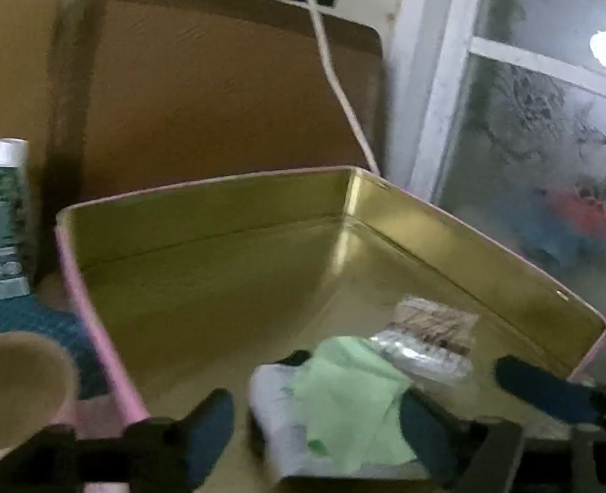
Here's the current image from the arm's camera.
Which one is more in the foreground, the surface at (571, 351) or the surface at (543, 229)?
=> Should be the surface at (571, 351).
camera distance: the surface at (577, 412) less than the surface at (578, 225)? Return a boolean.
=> True
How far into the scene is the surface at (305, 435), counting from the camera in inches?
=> The surface at (305, 435) sits about 7.8 inches away.
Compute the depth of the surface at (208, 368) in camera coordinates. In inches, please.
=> The camera is 11.1 inches from the surface at (208, 368).
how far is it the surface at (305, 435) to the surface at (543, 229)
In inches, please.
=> About 16.7 inches.
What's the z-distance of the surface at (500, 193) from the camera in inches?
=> The depth is 21.0 inches.
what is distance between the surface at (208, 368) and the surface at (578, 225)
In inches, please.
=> Around 16.6 inches.
